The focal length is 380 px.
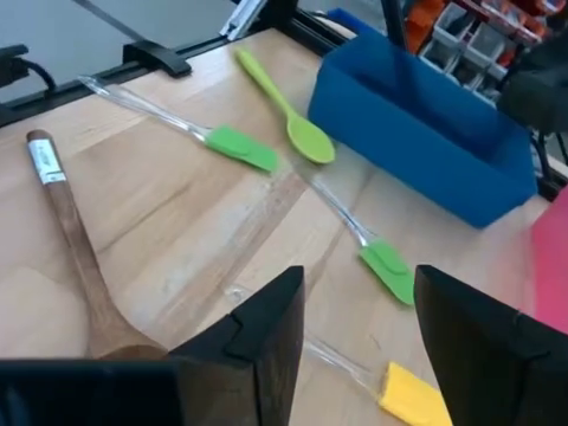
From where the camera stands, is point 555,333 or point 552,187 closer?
point 555,333

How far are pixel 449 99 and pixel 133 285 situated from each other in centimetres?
44.6

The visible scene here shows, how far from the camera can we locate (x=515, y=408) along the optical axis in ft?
0.187

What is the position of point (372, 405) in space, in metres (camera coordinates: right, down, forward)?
(0.053, 0.115, 0.225)

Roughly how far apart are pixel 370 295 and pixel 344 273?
0.025 meters

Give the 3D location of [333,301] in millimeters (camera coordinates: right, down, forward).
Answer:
(35, 62, 267)

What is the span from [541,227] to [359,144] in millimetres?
235

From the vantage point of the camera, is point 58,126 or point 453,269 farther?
point 453,269

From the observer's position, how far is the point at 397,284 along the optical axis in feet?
0.957

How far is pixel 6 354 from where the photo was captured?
0.609ft

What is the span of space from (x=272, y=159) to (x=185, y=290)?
151mm

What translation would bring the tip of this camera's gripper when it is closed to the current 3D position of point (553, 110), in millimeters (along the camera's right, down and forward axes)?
(99, -66, 55)

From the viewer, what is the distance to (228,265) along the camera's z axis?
0.849ft

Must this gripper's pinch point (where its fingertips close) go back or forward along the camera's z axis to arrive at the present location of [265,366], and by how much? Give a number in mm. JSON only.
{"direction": "back", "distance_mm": 44}

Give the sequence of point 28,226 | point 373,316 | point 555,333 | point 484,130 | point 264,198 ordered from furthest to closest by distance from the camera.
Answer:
point 484,130, point 264,198, point 373,316, point 28,226, point 555,333

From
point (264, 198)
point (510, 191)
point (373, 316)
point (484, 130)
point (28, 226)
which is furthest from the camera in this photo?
point (484, 130)

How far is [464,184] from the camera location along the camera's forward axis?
0.371 meters

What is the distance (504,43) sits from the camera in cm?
175.2

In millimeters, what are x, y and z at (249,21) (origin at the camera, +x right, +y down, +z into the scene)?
(-42, -237, 488)

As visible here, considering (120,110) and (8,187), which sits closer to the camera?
(8,187)

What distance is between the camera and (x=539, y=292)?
34.8 centimetres

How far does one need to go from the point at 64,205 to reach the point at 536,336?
0.245 m

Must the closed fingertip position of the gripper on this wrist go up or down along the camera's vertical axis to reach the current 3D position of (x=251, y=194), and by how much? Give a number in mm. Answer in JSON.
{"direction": "up", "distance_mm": 34}

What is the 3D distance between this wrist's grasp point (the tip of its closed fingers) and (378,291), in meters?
0.192

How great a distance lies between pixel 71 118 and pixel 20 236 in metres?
0.110

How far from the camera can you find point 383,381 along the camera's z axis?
0.236 metres

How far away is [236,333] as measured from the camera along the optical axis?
6.8 cm
